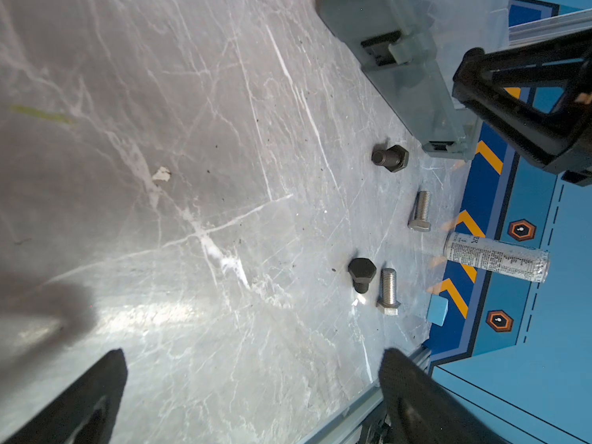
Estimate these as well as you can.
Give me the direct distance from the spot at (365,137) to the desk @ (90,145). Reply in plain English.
Straight line: 21.2 cm.
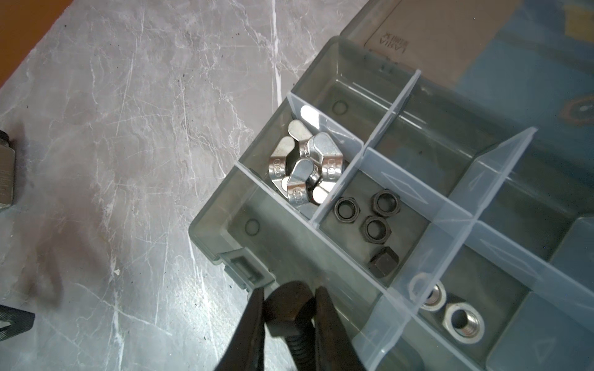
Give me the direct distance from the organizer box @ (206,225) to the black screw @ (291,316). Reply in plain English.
Straight line: 12.3 cm.
